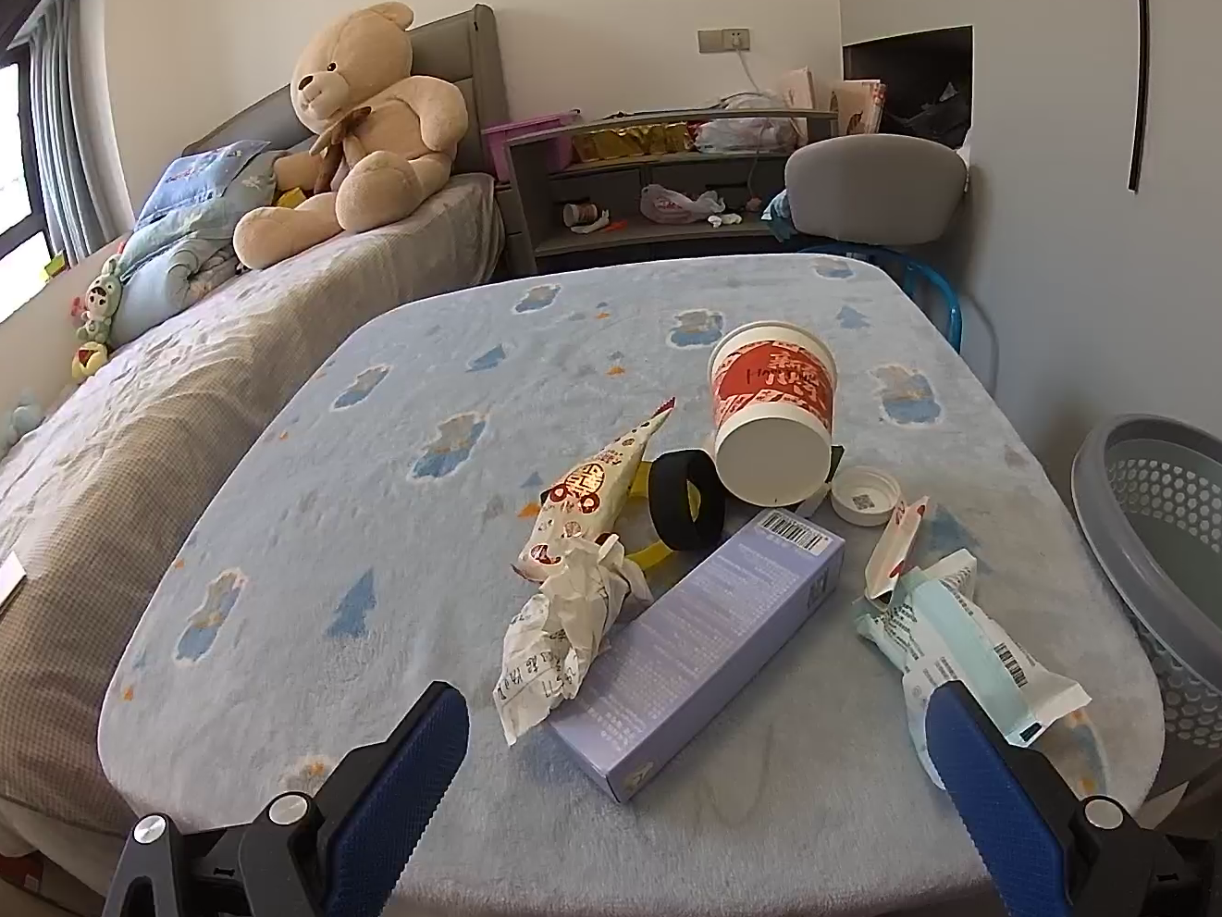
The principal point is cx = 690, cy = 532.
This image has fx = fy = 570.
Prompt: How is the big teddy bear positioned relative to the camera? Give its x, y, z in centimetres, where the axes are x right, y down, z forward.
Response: (-86.6, -116.8, 109.6)

